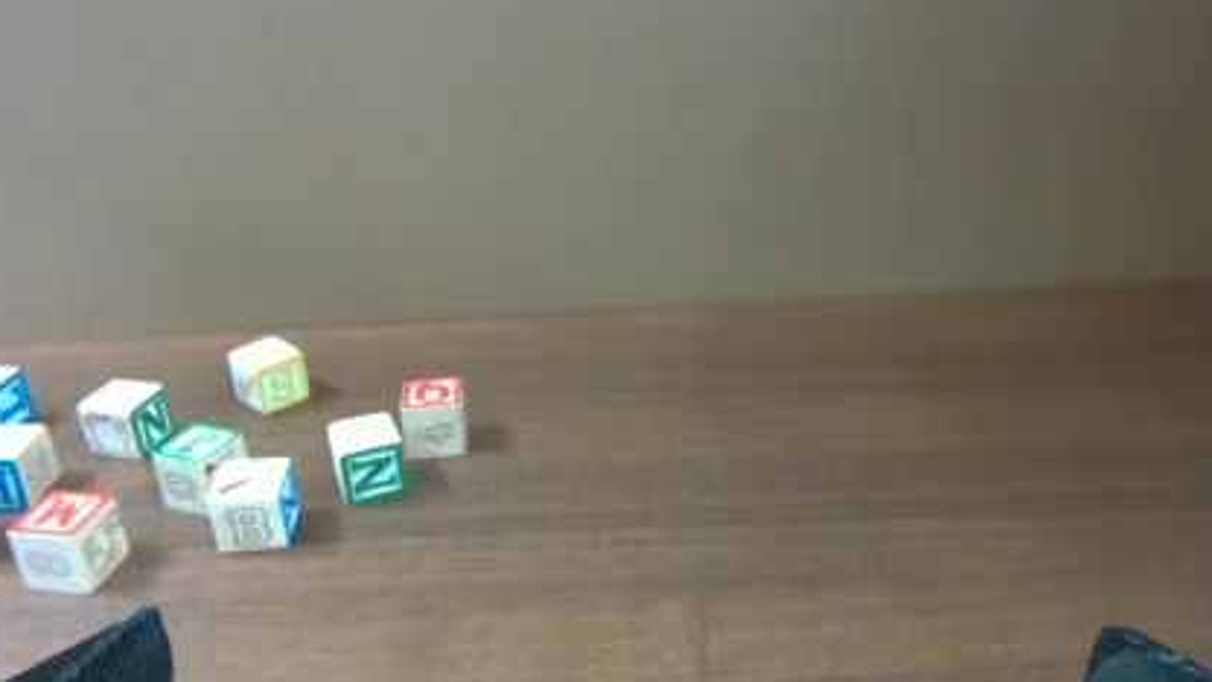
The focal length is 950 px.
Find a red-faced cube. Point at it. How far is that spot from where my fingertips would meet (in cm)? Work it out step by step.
Where the fingertips would meet: pixel (623, 674), depth ~ 9.5 cm
Red-faced cube: pixel (68, 543), depth ~ 38.1 cm
Forward = object depth - fingertip depth = 38.1 - 9.5 = 28.6 cm
Right of the fingertips ~ -22.6 cm
Down from the fingertips ~ 5.3 cm
Distance = sqrt(forward**2 + right**2 + down**2) = sqrt(28.6**2 + (-22.6)**2 + 5.3**2) = 36.8 cm
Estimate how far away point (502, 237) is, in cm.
61.2
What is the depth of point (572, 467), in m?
0.47
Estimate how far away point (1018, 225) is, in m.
0.64
